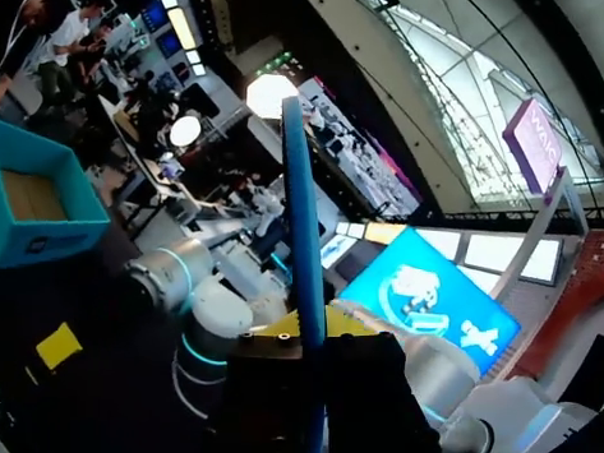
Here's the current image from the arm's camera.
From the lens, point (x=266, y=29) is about 519cm away.
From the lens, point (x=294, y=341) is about 9cm away.
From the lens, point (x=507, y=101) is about 324cm away.
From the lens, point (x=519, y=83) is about 280cm away.
